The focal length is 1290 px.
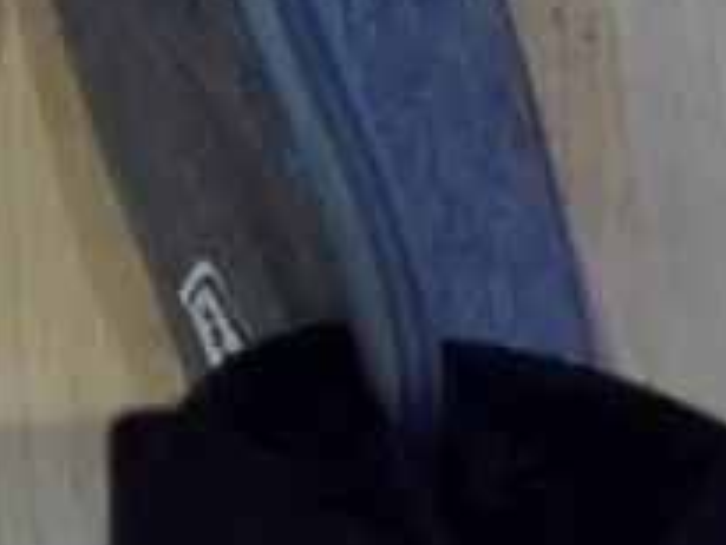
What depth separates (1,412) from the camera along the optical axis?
0.863 feet

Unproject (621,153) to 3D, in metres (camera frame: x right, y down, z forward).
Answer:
(0.053, -0.025, 0.292)

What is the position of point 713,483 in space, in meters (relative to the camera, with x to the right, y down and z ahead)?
(0.033, 0.021, 0.136)

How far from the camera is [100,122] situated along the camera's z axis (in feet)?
0.872

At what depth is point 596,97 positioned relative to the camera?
0.966ft

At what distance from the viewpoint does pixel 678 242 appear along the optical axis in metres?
0.290

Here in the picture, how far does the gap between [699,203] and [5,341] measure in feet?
0.488

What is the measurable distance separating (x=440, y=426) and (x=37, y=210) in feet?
0.480

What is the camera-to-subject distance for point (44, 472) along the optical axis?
0.262m

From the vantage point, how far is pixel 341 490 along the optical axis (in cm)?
13.0

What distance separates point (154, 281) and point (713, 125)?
4.88 inches

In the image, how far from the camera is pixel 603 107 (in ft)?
0.966

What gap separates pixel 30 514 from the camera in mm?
259

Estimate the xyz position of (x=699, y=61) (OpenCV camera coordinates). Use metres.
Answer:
(0.070, -0.045, 0.299)

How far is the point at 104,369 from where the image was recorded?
268mm

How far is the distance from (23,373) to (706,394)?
0.459ft
